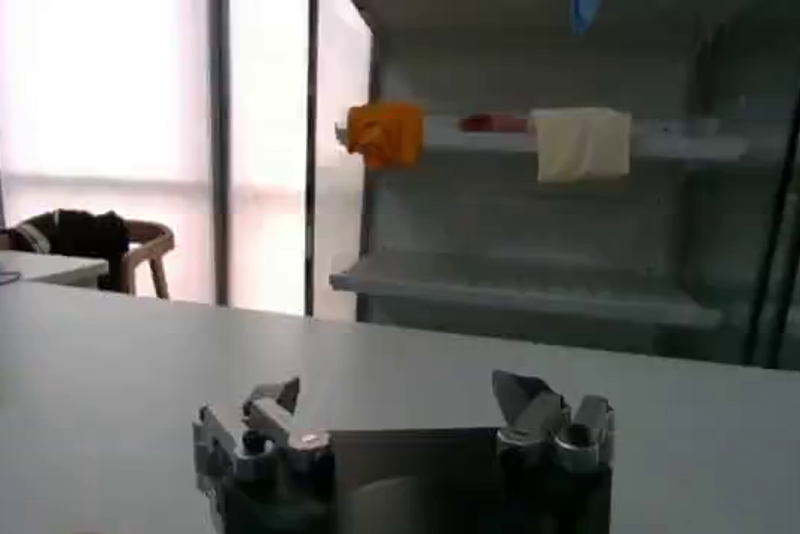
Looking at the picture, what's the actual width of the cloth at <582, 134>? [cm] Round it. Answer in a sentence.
The breadth of the cloth at <582, 134> is about 19 cm.
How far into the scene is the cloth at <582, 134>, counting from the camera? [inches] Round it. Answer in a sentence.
The cloth at <582, 134> has a depth from the camera of 42 in.
